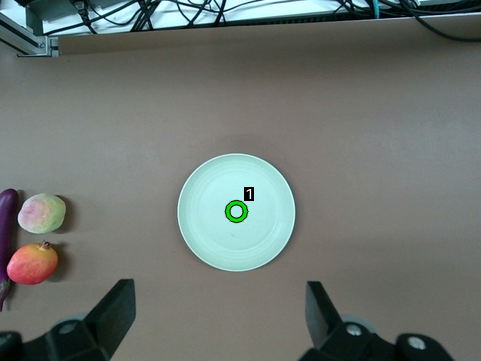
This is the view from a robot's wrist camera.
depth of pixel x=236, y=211 22.8 inches
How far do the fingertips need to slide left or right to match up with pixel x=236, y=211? 0.1 inches right
